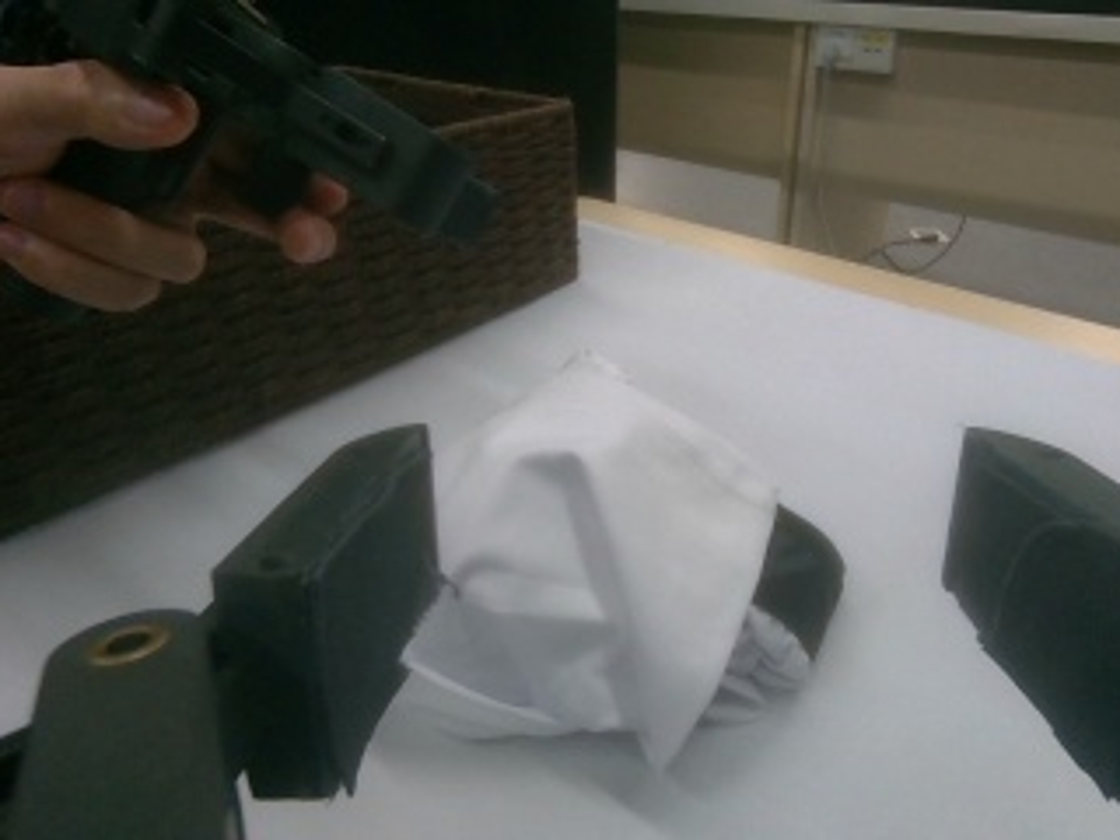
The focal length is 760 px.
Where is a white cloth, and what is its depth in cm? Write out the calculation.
Position in the image: (603, 509)
Edge pixels: (596, 731), (646, 398)
Size in the image = sqrt((646 - 596)^2 + (731 - 398)^2) = 337 px
Physical size: about 10.0 cm
Depth = focal length * physical size / size in the image = 760 * 10.0 / 337 = 22.6 cm
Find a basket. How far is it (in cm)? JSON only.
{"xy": [43, 411], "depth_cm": 32.3}
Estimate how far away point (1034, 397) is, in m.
0.411
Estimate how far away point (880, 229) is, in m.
1.824
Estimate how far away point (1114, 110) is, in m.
1.440
